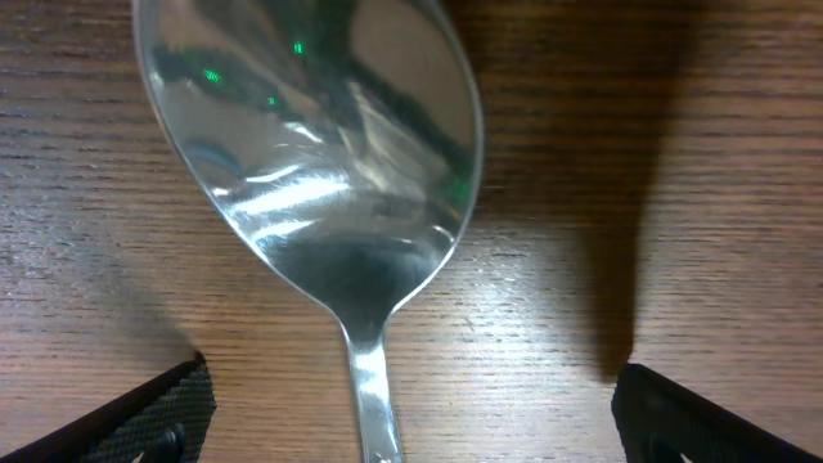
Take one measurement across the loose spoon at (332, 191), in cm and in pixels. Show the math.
Real size ≈ 4.7 cm
Edges: (247, 243), (480, 103)
Size in pixels = √((480 - 247)² + (243 - 103)²) = 272 px
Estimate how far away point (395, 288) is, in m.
0.081
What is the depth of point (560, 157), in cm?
7.0
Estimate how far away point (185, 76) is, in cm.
6.1
